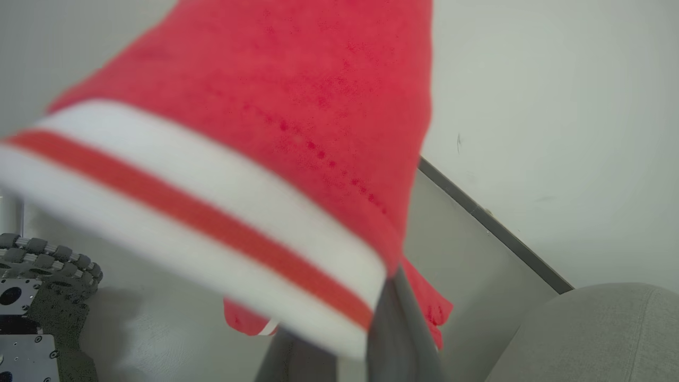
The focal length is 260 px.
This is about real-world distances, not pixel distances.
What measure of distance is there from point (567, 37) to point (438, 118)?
1.160 ft

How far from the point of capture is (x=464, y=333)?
60.3cm

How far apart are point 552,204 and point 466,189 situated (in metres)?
0.229

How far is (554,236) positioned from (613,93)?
1.191ft

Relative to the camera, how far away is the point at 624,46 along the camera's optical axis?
1.492ft

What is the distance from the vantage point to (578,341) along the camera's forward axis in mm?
343

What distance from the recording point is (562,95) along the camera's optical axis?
0.558 meters

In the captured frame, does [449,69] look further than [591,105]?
Yes

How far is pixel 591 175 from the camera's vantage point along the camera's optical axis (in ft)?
1.854

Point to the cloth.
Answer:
(297, 106)

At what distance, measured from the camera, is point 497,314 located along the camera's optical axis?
2.125ft

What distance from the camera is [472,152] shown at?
770 millimetres

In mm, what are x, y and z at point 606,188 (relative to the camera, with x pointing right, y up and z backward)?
(589, 4, -550)

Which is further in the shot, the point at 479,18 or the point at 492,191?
the point at 492,191

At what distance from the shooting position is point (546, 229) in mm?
680

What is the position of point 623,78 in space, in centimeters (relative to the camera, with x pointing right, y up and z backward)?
(54.8, 21.2, -47.1)

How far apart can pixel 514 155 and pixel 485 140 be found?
0.276 feet

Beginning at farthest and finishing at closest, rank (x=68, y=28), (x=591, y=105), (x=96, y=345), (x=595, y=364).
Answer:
(x=68, y=28) → (x=591, y=105) → (x=96, y=345) → (x=595, y=364)
